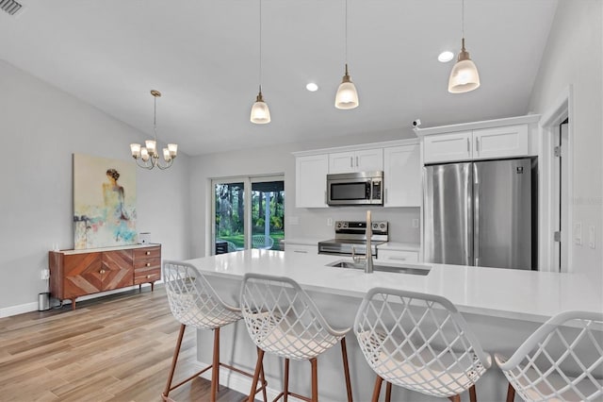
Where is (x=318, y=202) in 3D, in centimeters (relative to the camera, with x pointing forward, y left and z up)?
(454, -25, -2)

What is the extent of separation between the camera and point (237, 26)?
9.48 feet

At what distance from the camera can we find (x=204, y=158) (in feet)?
20.2

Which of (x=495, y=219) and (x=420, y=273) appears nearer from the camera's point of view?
(x=420, y=273)

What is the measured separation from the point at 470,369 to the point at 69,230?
5.11 meters

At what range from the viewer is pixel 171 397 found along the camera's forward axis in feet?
7.25

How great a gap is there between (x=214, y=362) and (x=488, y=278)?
5.49 ft

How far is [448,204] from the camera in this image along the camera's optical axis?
319cm

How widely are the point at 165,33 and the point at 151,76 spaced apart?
36.6 inches

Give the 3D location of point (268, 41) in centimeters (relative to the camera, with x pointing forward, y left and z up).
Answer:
(300, 31, 150)

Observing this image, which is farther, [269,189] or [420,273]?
[269,189]

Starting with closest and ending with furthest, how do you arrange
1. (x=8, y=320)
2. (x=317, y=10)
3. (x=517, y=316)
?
(x=517, y=316) → (x=317, y=10) → (x=8, y=320)

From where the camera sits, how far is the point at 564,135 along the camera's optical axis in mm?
2572

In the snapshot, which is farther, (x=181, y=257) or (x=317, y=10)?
(x=181, y=257)

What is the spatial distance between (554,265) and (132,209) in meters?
5.45

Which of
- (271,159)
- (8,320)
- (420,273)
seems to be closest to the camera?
(420,273)

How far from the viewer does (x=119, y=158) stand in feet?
16.6

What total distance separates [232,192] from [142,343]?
3.30 m

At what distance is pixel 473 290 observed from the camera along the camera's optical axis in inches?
58.6

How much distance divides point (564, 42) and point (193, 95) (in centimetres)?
377

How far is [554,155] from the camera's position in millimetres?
2629

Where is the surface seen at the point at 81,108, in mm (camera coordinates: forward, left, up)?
(4633, 3194, 1334)

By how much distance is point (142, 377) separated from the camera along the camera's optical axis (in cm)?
246
